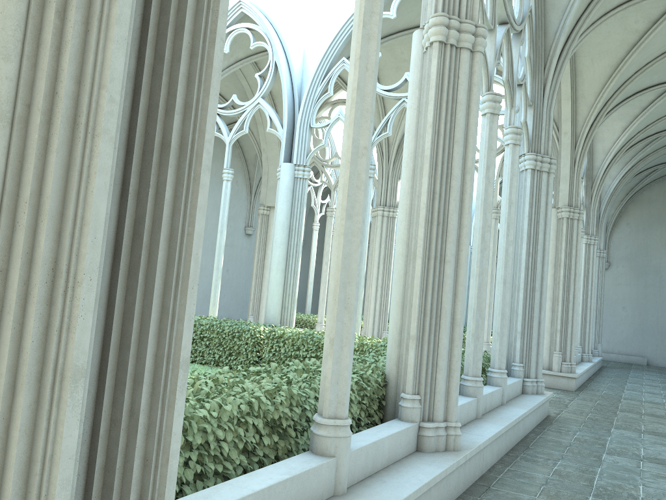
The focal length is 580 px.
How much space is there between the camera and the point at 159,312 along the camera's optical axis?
1912 mm

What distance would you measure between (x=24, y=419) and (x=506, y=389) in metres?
6.91

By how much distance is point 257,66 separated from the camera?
15799 mm

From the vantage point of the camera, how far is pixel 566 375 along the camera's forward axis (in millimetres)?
12587

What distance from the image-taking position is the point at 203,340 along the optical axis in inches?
430

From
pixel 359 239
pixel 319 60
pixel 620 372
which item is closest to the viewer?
pixel 359 239

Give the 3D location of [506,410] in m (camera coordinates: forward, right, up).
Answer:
(7.09, 2.14, -1.97)

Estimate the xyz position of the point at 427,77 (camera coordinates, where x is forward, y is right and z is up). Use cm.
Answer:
(508, 83, 152)

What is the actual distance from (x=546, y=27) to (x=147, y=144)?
28.7 ft

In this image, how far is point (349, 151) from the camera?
12.0 ft

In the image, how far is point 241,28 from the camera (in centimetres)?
1250

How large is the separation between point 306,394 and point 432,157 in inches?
89.5

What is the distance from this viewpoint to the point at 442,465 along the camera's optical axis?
14.2 feet

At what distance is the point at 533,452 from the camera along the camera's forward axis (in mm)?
6538

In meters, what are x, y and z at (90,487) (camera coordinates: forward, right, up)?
(1.83, -0.77, -0.75)

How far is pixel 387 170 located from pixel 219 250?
553 cm

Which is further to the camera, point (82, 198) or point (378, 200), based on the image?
point (378, 200)

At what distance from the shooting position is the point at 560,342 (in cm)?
1284

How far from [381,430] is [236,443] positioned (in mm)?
1389

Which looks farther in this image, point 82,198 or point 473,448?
point 473,448

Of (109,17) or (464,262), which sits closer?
(109,17)

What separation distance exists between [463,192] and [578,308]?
12.2 m

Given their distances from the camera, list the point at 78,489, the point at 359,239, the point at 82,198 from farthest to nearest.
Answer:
the point at 359,239, the point at 78,489, the point at 82,198
